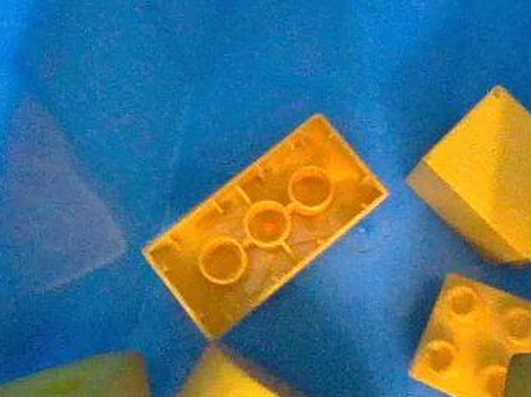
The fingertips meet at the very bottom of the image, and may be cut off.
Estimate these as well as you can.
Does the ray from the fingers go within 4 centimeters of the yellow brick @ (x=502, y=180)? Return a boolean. false
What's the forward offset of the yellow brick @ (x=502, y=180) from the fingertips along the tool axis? about 0.09 meters
